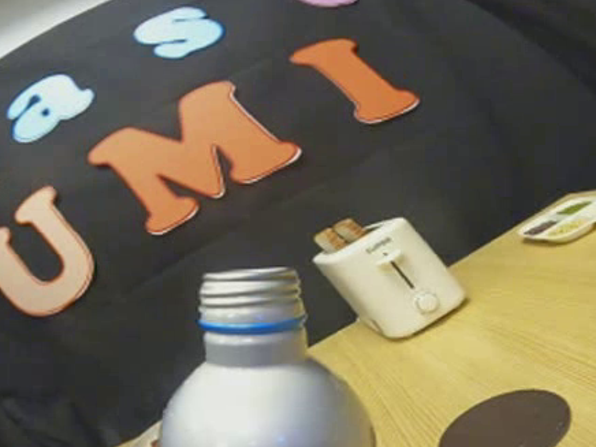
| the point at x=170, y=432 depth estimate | 10.0 cm. |
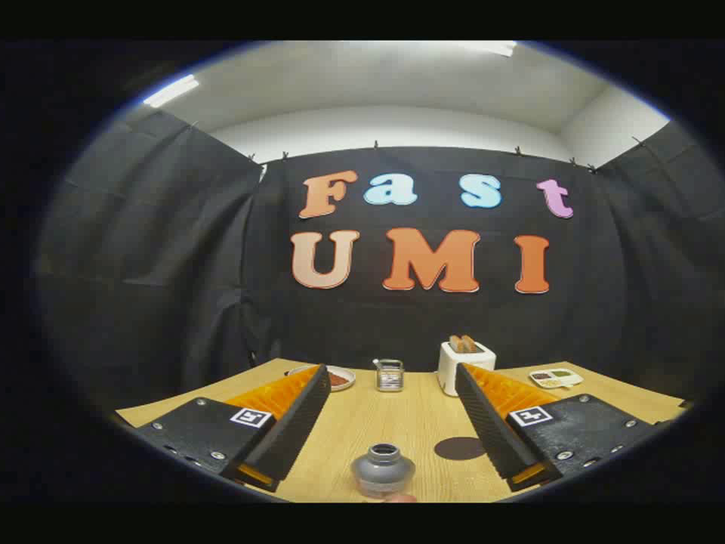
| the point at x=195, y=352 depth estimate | 69.3 cm. |
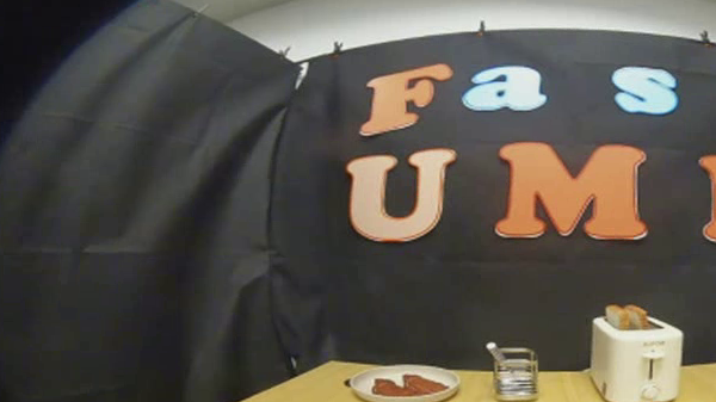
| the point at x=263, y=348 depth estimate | 89.6 cm. |
